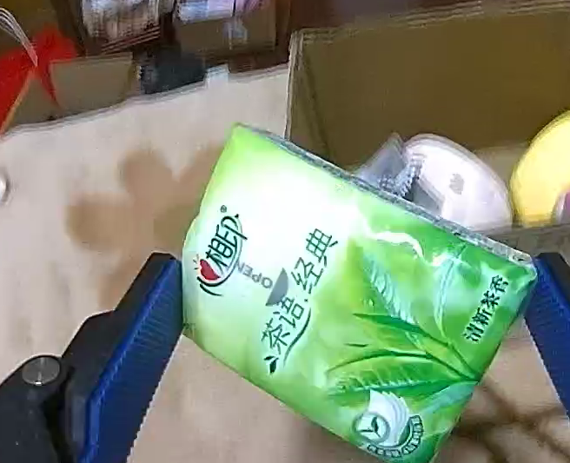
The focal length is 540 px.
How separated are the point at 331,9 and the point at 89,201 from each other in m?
1.179

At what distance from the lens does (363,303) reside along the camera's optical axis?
4.20 inches

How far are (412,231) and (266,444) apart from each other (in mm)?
188

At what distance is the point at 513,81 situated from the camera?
29.0 centimetres

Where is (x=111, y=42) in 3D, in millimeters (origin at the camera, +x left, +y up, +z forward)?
(423, 426, 1173)

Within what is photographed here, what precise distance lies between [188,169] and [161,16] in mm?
930

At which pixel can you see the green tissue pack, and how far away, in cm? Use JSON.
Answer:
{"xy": [363, 298], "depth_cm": 10.7}

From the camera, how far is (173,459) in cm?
25.4

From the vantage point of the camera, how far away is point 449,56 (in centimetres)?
27.9

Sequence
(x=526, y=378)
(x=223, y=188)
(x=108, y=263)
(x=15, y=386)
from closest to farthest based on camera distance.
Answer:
(x=15, y=386)
(x=223, y=188)
(x=526, y=378)
(x=108, y=263)

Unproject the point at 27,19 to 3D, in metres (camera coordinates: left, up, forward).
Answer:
(0.710, 0.522, 1.239)

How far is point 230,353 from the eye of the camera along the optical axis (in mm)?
121

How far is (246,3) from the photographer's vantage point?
1.156 metres

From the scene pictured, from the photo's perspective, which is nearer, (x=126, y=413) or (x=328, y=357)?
(x=126, y=413)

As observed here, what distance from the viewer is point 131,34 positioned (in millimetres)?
1161

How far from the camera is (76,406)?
7.7cm

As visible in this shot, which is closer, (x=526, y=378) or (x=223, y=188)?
(x=223, y=188)

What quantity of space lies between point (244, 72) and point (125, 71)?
1.384 ft
